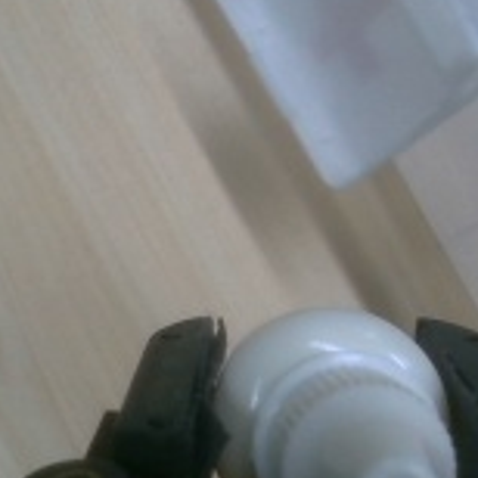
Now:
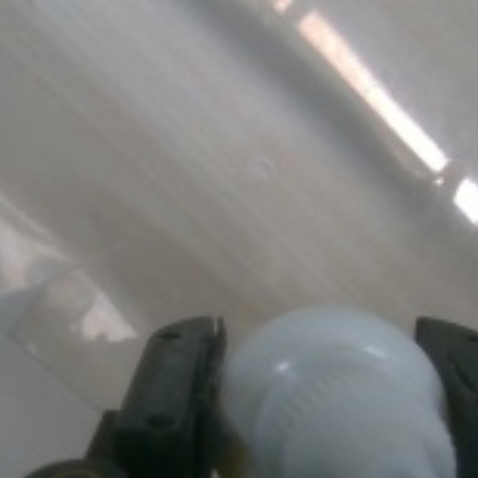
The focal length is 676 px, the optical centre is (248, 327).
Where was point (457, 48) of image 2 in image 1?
out of view
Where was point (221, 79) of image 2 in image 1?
out of view
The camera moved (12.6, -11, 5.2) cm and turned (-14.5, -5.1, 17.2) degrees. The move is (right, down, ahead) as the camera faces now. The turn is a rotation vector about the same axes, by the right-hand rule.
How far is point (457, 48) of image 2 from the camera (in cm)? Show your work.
Match in image 1: out of view, so can't triangulate
Depth ≈ 14.9 cm
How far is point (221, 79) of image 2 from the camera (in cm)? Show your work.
Match in image 1: out of view, so can't triangulate
Depth ≈ 15.0 cm
